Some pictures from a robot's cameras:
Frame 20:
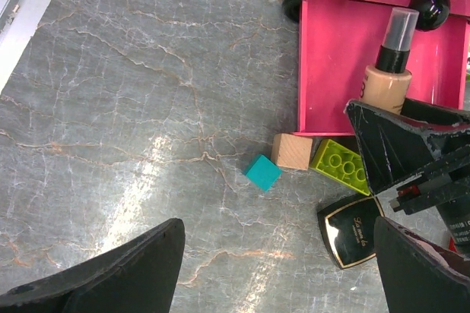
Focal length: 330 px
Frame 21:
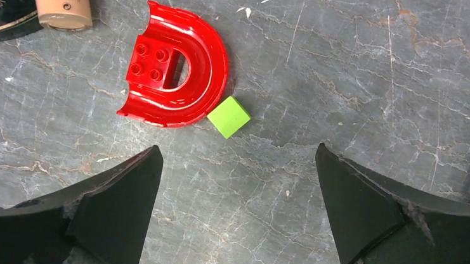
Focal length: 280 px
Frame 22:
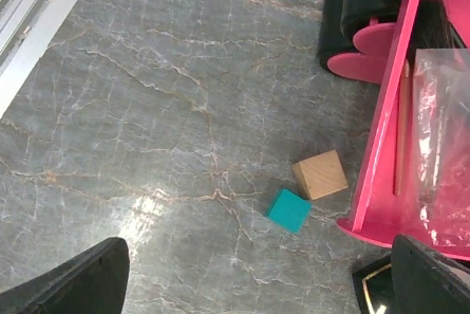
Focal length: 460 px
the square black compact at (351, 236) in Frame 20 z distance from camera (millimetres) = 332
